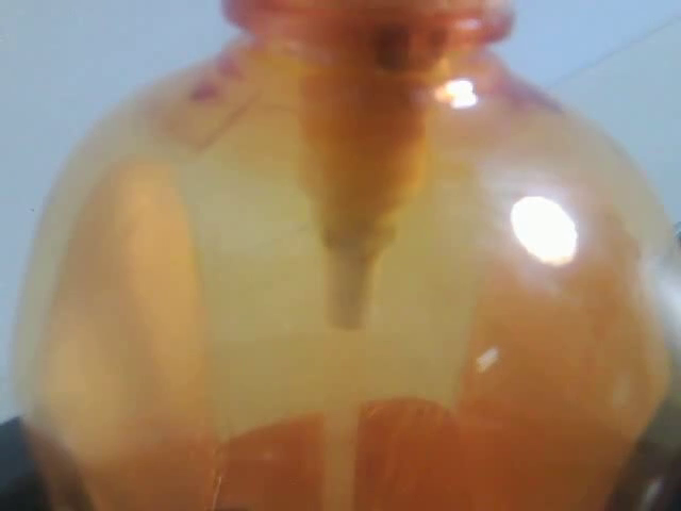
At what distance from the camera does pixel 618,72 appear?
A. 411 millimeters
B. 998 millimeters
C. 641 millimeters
A. 411 millimeters
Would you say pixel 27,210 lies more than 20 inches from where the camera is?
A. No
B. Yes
A. No
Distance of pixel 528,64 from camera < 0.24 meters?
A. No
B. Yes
A. No
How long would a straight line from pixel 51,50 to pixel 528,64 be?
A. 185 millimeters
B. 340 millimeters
B. 340 millimeters
